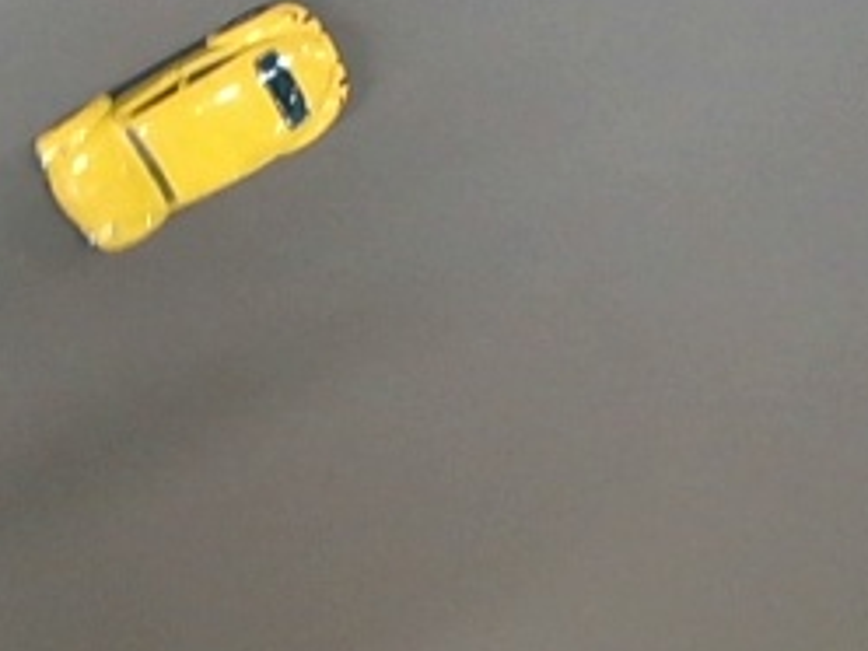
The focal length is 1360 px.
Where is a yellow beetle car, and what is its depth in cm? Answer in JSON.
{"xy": [243, 99], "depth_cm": 43.7}
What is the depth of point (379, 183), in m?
0.480
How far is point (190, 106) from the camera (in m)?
0.436
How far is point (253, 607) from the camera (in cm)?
53.2
